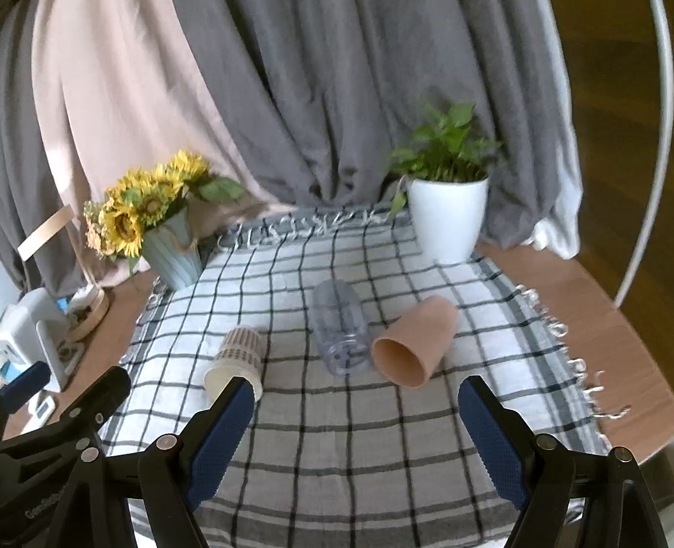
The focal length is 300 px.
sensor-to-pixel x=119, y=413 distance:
34.4 centimetres.
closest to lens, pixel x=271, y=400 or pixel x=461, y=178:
Pixel x=271, y=400.
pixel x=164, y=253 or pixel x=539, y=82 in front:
Pixel x=539, y=82.
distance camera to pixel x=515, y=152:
41.9 centimetres.
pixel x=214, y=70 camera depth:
47.3 centimetres.
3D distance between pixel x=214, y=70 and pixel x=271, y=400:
61.3 centimetres.
